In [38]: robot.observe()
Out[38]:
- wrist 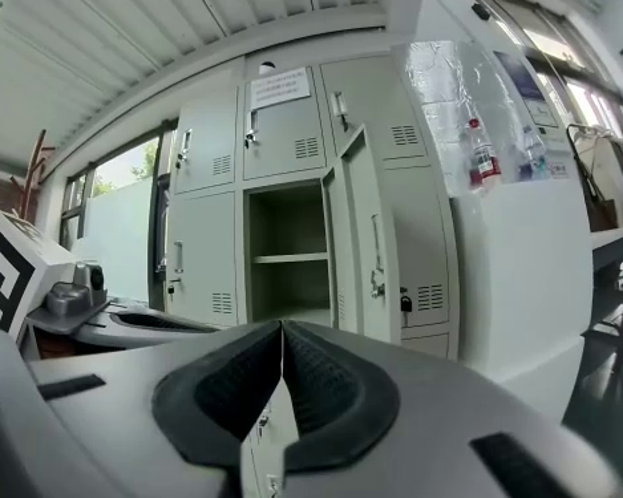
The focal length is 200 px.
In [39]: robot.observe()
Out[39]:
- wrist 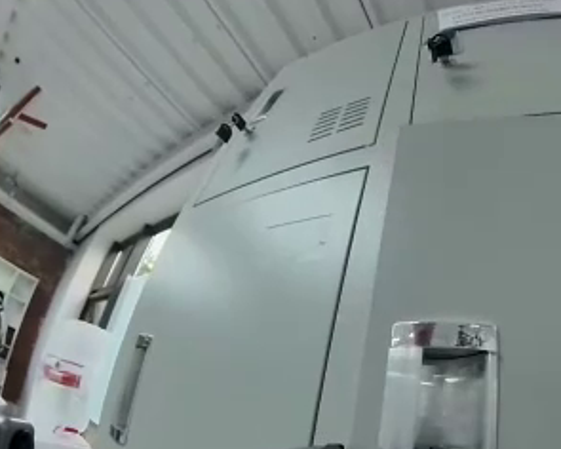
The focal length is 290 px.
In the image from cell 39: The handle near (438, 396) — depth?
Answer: 9 centimetres
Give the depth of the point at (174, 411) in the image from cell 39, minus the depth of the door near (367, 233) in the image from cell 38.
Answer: -16 centimetres
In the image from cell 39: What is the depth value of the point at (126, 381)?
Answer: 27 centimetres
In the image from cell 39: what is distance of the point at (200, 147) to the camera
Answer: 228 centimetres
